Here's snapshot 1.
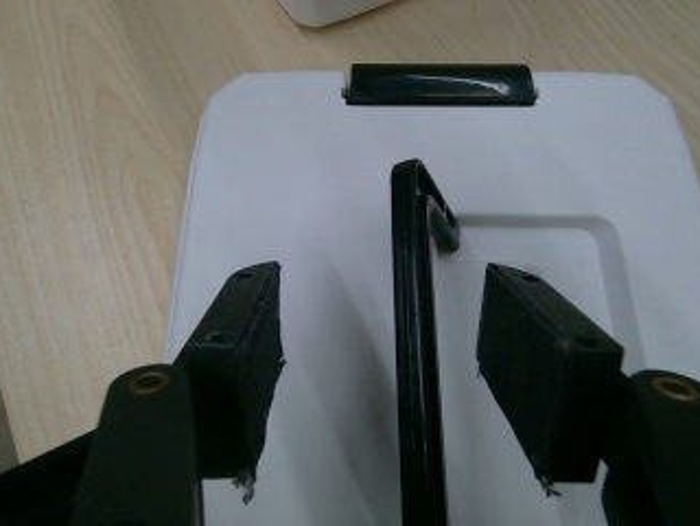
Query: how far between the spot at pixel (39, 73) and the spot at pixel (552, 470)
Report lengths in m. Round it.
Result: ~0.25 m
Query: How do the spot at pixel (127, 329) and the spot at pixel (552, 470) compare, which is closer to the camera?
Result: The spot at pixel (552, 470)
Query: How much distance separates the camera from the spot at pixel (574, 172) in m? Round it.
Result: ~0.17 m
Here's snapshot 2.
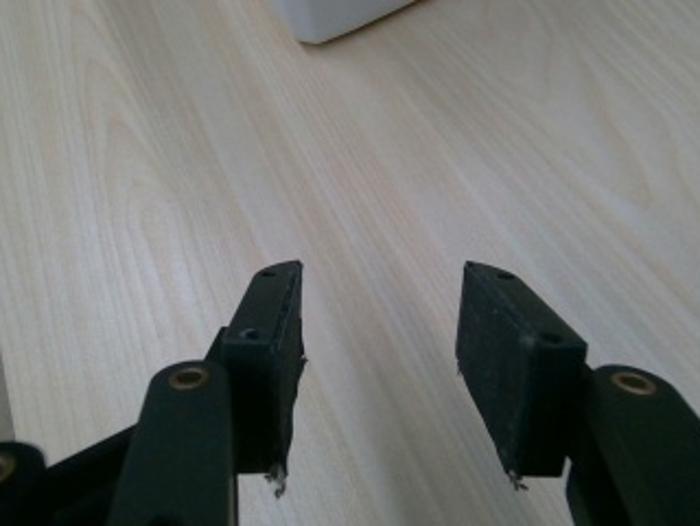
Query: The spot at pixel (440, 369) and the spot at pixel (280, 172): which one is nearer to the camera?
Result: The spot at pixel (440, 369)
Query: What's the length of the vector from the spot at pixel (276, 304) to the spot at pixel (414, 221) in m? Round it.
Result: ~0.11 m
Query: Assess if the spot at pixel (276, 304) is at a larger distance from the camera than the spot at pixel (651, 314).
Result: No
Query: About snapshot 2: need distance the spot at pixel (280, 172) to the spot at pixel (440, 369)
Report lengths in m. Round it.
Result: ~0.10 m
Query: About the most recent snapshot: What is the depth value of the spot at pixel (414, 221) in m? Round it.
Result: ~0.18 m
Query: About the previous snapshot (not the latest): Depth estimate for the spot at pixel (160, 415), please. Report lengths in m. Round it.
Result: ~0.06 m
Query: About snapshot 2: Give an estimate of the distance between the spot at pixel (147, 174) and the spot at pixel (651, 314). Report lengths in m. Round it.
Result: ~0.20 m
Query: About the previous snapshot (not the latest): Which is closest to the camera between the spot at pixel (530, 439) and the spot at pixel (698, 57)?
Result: The spot at pixel (530, 439)
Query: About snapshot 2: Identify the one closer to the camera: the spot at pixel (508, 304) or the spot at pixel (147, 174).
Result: The spot at pixel (508, 304)
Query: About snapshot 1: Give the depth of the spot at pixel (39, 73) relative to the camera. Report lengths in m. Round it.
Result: ~0.21 m
